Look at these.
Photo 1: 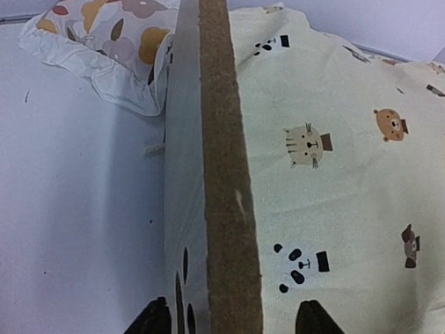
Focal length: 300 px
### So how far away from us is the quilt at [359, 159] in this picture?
around 19.6 cm

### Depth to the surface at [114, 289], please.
around 28.3 cm

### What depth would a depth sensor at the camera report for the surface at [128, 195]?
around 33.6 cm

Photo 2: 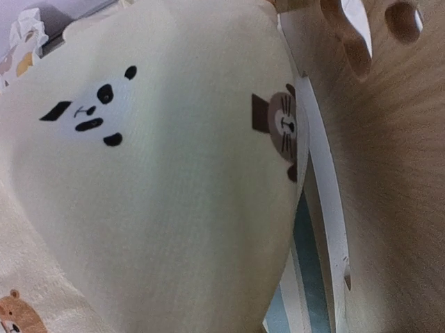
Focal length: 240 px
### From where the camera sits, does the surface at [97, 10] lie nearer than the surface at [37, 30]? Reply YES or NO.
NO

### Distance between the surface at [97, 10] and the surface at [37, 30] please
around 12.0 cm

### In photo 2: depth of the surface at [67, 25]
around 34.4 cm

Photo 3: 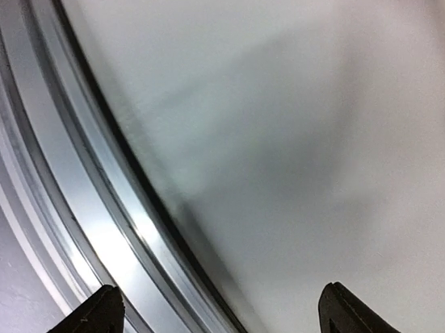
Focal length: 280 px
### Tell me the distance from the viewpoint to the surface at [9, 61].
around 13.2 cm

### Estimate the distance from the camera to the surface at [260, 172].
around 14.4 cm

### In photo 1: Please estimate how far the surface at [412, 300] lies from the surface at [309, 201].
around 10.5 cm

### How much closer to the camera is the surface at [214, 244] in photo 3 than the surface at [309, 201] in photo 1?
3.8 cm

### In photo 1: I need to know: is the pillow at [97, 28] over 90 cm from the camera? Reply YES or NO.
NO

